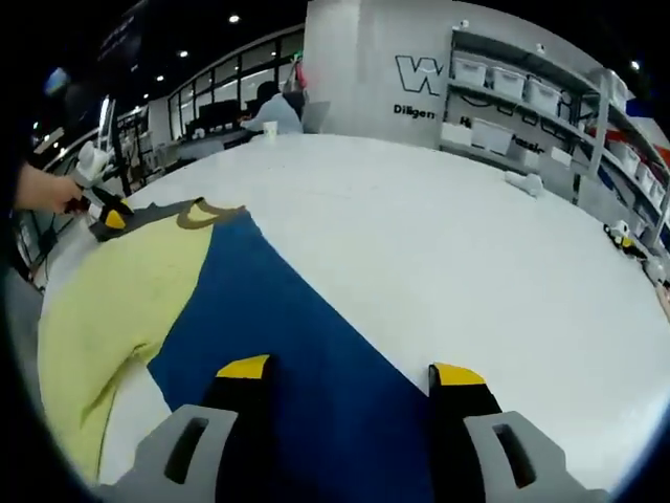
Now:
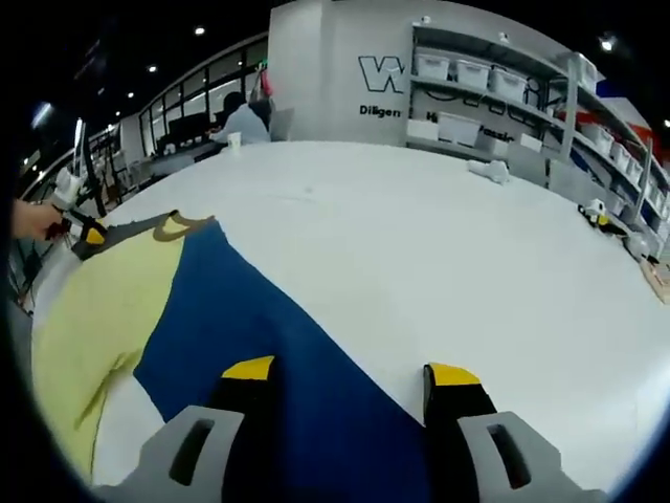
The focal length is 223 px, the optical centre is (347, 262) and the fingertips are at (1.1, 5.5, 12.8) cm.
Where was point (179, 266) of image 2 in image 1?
[207, 255]
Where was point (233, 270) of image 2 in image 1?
[264, 263]
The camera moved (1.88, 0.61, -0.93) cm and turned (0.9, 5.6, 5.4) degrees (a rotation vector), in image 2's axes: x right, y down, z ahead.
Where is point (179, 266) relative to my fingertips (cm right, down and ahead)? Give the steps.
Same point in image 1: (207, 255)
Lens distortion: too large to triangulate
Estimated depth ≈ 18.8 cm
Right of the camera ≈ -18.0 cm
Down from the camera ≈ 0.4 cm
Offset = (right, down, depth) - fingertips = (-18.0, 0.4, 18.8) - (1.1, 5.5, 12.8) = (-19.1, -5.1, 6.0) cm
Is that point where the fingertips would close? no
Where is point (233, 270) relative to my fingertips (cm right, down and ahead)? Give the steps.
Same point in image 1: (264, 263)
Lens distortion: small
Without the rotation = (264, 263) rotated by (-0.9, -5.6, -5.4) degrees = (239, 276)
Disparity in x = 239 - 233 = 6 px, too small to triangulate
Estimated depth ≈ 18.6 cm
Right of the camera ≈ -10.5 cm
Down from the camera ≈ 0.7 cm
Offset = (right, down, depth) - fingertips = (-10.5, 0.7, 18.6) - (1.1, 5.5, 12.8) = (-11.6, -4.8, 5.8) cm
Is that point where the fingertips would close? no
